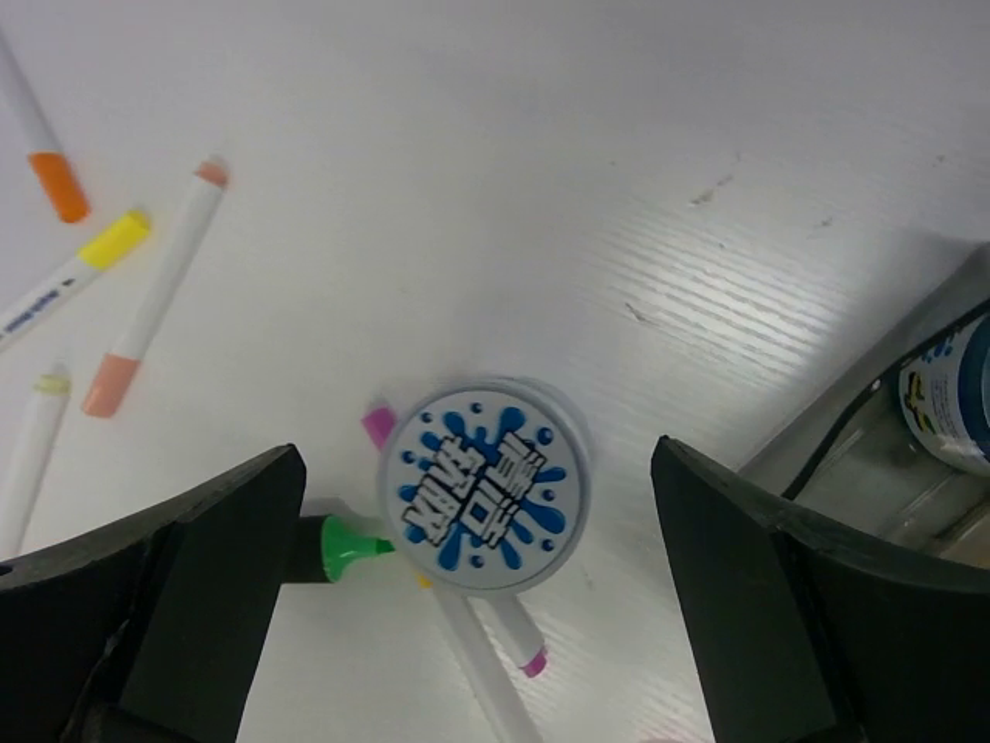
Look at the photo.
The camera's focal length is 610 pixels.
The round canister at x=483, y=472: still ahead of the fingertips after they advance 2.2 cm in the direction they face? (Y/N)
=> N.
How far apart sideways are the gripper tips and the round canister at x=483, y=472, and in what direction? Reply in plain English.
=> The left/right displacement of the round canister at x=483, y=472 relative to the tool tip is 0.1 cm right.
